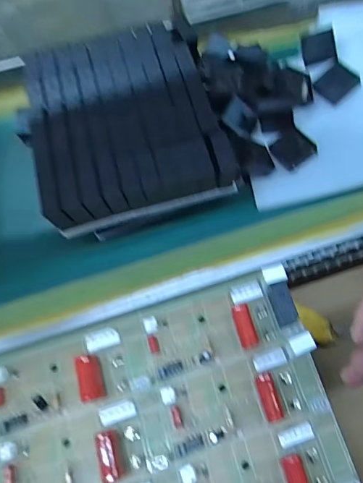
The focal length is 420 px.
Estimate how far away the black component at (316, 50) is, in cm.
32.0
